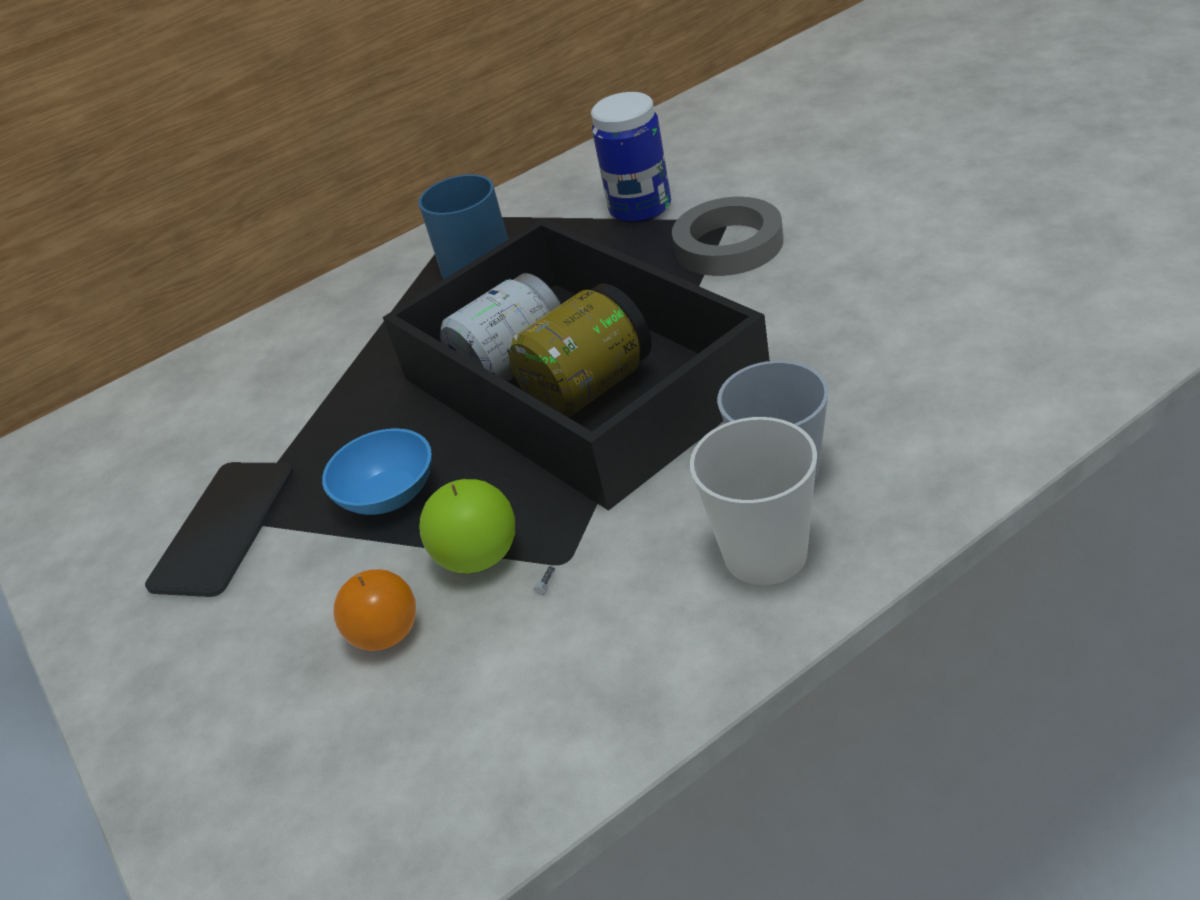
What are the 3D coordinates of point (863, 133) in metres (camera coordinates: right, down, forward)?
(0.304, -0.365, 1.337)

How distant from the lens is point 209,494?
3.436ft

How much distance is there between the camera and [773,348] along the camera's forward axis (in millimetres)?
1069

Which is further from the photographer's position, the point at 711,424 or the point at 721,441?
the point at 711,424

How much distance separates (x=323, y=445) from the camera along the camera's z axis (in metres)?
1.084

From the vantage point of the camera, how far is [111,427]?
1.174 meters

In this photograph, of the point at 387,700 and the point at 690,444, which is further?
the point at 690,444

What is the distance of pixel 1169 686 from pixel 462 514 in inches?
49.83

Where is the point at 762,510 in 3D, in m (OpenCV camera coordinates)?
(0.111, 0.041, 0.791)

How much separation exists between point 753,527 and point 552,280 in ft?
1.593

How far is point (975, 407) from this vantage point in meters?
0.960

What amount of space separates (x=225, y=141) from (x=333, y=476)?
0.582 m

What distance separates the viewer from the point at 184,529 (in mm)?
1017

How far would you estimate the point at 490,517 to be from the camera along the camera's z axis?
2.900 ft

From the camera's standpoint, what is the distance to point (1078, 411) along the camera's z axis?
0.934 metres

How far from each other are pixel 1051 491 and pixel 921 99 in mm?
658

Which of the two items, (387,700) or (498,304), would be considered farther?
(498,304)
